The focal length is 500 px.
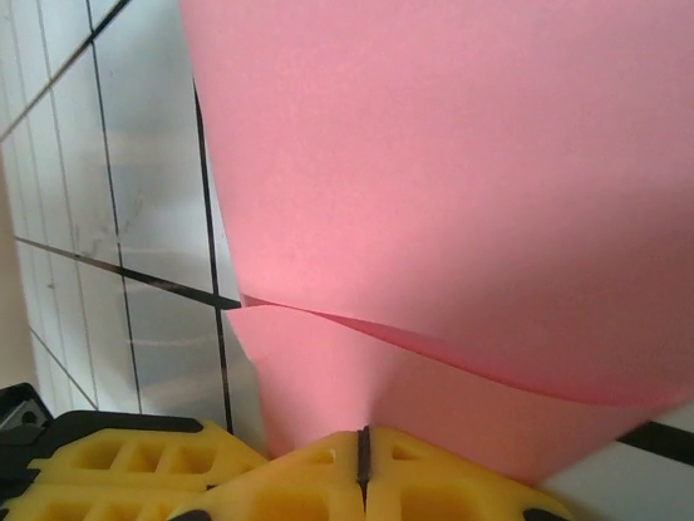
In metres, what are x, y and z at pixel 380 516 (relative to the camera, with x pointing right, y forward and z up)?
(0.004, 0.061, -0.032)

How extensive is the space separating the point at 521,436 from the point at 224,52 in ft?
0.325

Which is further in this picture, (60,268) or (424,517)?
(60,268)

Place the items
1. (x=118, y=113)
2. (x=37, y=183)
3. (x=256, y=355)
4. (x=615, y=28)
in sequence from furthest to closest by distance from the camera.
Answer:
(x=37, y=183) → (x=118, y=113) → (x=256, y=355) → (x=615, y=28)

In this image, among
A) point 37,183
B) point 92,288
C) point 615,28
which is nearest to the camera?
point 615,28

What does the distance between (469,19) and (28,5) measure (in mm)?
341

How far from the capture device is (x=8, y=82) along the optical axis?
0.414 meters

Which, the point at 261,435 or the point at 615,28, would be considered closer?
the point at 615,28

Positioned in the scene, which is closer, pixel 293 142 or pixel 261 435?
pixel 293 142

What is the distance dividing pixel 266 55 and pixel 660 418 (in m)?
0.092

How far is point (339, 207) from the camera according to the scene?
9.4cm

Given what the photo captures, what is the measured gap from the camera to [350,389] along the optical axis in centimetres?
9.9

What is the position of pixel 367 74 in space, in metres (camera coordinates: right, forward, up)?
(0.003, 0.082, 0.031)

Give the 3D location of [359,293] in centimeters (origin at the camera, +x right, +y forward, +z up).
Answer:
(0.2, 9.3, -0.6)

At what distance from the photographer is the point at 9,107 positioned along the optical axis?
0.428 meters

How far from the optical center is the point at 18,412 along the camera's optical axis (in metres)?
0.154

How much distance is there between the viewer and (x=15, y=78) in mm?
383

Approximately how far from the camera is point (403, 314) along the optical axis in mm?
85

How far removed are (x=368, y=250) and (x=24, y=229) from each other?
492 millimetres

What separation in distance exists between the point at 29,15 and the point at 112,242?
0.592 feet

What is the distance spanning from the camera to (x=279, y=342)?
11.9 centimetres

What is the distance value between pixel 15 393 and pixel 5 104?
39.6 cm

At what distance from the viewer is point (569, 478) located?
2.60 inches
